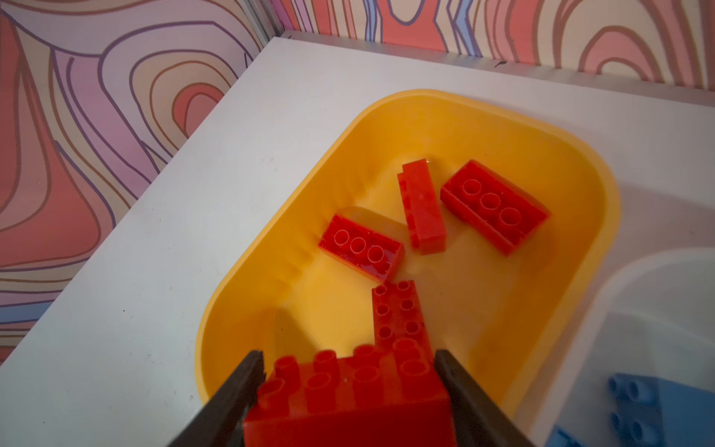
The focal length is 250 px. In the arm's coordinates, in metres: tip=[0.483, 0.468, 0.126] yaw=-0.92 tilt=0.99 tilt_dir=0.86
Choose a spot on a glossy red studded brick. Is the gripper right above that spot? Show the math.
Glossy red studded brick: pixel (348, 406)
Where the gripper would land: (341, 365)
Offset right in the picture ~ 0.011 m
Offset up in the picture ~ -0.009 m
Picture right, in the arm's axes = (cos(yaw), sin(yaw)) = (cos(-0.92), sin(-0.92)) = (0.606, -0.796)
Picture up, in the arm's axes = (-sin(yaw), cos(yaw)) = (0.796, 0.606)
Move = offset right * picture right + offset up * picture up = 0.011 * (0.606, -0.796) + (-0.009) * (0.796, 0.606) = (0.000, -0.014) m
New position = tip + move = (0.483, 0.468) + (0.000, -0.014) = (0.483, 0.454) m
Length of the move = sqrt(0.000**2 + (-0.014)**2) = 0.014 m
Lined up (within 0.02 m)? 0.014 < 0.02, so yes
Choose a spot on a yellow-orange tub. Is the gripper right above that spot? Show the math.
Yellow-orange tub: pixel (580, 162)
Where the gripper would land: (341, 365)
Offset right in the picture ~ 0.125 m
Offset up in the picture ~ 0.088 m
Picture right, in the arm's axes = (cos(yaw), sin(yaw)) = (cos(-0.92), sin(-0.92)) = (0.606, -0.796)
Picture up, in the arm's axes = (-sin(yaw), cos(yaw)) = (0.796, 0.606)
Move = offset right * picture right + offset up * picture up = 0.125 * (0.606, -0.796) + 0.088 * (0.796, 0.606) = (0.146, -0.046) m
New position = tip + move = (0.483, 0.468) + (0.146, -0.046) = (0.629, 0.422) m
Length of the move = sqrt(0.146**2 + (-0.046)**2) = 0.153 m
Lined up (within 0.02 m)? 0.153 >= 0.02, so no
